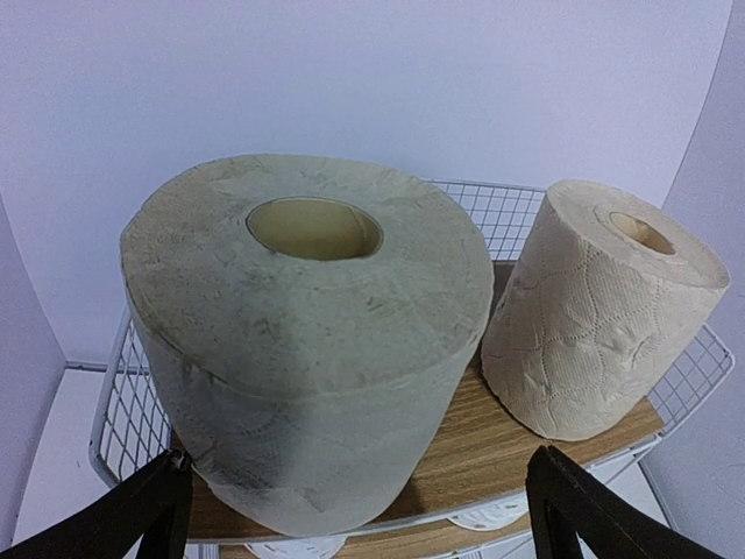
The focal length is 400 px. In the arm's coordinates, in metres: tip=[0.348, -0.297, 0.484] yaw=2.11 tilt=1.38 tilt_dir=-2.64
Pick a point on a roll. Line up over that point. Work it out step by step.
Roll: pixel (611, 290)
Going straight down, the gripper lands at: (360, 477)
Gap right in the picture ≈ 0.093 m
Gap up in the picture ≈ 0.061 m
Picture right, in the arm's axes = (cos(yaw), sin(yaw)) = (cos(2.11), sin(2.11)) = (-0.513, 0.858)
Picture up, in the arm's axes = (-sin(yaw), cos(yaw)) = (-0.858, -0.513)
Move = gap right × picture right + gap up × picture up = 0.093 × (-0.513, 0.858) + 0.061 × (-0.858, -0.513) = (-0.100, 0.049) m
Goal = tip + move = (0.348, -0.297) + (-0.100, 0.049) = (0.248, -0.248) m
Distance to move = √((-0.100)² + 0.049²) = 0.111 m
Lined up already (within 0.02 m)? 0.111 ≥ 0.02, so no
